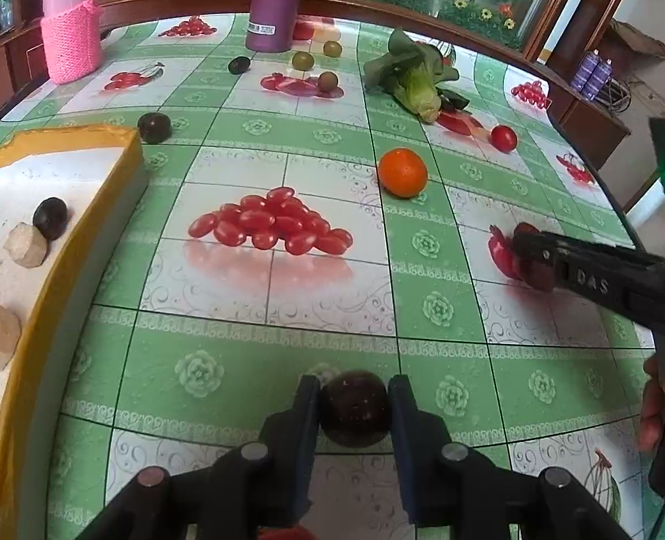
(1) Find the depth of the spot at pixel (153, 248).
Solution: 176 mm
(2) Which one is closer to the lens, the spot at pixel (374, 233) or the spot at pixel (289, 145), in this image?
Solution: The spot at pixel (374, 233)
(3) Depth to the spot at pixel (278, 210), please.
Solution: 210 mm
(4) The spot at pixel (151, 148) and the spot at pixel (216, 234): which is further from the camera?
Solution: The spot at pixel (151, 148)
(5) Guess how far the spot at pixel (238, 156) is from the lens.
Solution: 235 mm
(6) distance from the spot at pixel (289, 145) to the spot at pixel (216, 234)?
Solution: 104 mm
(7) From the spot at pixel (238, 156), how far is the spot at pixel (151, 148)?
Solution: 72 mm
